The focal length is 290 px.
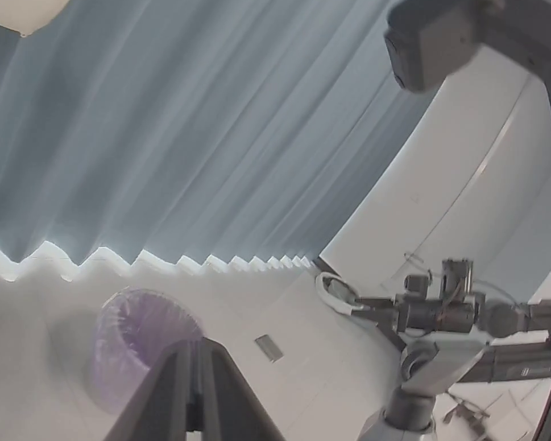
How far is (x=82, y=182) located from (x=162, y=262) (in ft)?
1.95

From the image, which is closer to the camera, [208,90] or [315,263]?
[208,90]

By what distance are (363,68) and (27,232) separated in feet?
4.44

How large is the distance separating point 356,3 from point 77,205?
1.15 m

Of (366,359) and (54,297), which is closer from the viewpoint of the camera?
(54,297)

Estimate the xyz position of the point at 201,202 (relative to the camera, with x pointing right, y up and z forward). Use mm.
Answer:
(-281, 66, 1095)

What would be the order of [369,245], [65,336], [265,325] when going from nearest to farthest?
[65,336] < [265,325] < [369,245]

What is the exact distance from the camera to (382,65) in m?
1.24

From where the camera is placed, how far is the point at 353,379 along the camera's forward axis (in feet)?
4.71

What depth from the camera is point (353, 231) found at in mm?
2419

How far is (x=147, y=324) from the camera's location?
67.4cm

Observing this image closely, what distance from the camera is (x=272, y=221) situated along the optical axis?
4.970ft

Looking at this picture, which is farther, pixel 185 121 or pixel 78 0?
pixel 185 121

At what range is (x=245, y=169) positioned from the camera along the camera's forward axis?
109.1 cm

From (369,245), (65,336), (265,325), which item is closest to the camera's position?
(65,336)

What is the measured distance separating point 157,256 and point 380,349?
160.8 cm

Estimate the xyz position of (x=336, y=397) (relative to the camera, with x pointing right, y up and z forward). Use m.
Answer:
(0.302, -0.767, 1.227)

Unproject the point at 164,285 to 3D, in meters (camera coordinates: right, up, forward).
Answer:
(-0.432, -0.268, 1.104)

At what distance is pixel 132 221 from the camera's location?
96.9 cm

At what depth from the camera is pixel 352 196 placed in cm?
210.8

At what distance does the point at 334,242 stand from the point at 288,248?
0.66 meters

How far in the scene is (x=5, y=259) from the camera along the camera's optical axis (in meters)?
0.62

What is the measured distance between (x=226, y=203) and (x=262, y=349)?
62.4cm
